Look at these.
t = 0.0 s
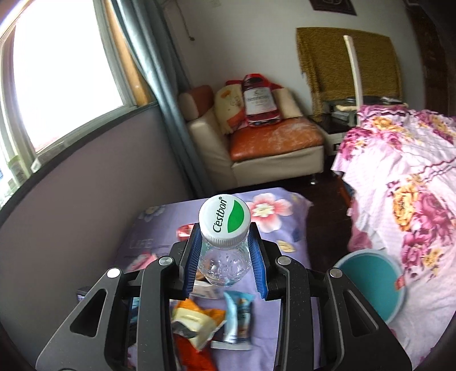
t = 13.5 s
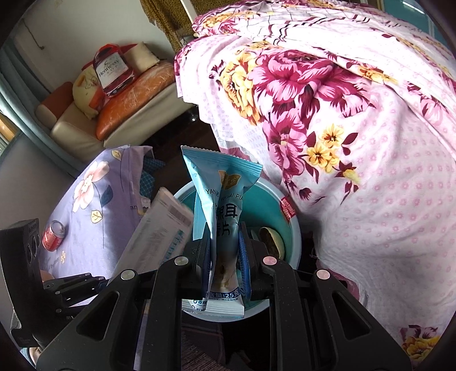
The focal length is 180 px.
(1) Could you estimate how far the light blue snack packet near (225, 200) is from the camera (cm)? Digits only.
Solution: 12
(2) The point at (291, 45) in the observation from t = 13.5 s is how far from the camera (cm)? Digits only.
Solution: 20
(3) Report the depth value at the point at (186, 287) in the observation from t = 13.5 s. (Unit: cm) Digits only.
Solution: 7
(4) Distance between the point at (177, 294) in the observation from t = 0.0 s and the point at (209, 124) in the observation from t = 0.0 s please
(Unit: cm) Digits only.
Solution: 109
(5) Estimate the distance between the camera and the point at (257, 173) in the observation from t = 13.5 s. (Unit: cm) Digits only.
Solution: 14
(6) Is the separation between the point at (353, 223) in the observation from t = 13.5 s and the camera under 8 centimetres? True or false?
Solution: false
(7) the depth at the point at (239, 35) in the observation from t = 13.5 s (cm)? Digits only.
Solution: 31
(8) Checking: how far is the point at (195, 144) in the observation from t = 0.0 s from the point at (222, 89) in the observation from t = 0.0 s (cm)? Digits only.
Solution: 66
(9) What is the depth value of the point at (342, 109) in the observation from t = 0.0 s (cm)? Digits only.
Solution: 104
